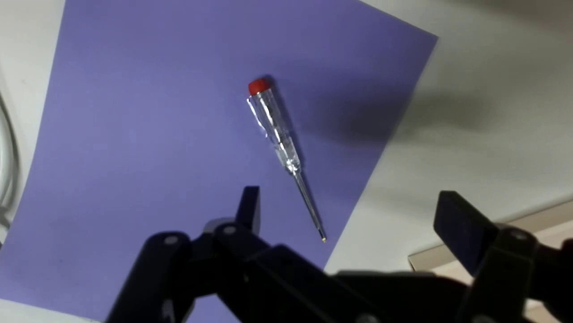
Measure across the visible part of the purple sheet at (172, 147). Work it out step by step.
True size ≈ 25.8 cm
Endpoints: (43, 113), (358, 196)
Size in pixels = sqrt((358 - 43)^2 + (196 - 113)^2) = 326 px
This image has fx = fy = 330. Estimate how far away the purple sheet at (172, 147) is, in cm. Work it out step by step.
Depth = focal length * true size / size in pixels = 330 * 25.8 / 326 = 26.1 cm
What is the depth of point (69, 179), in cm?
27.3
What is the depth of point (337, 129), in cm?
25.5
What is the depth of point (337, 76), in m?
0.244
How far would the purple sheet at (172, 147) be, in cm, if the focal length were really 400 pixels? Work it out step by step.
Depth = focal length * true size / size in pixels = 400 * 25.8 / 326 = 31.7 cm
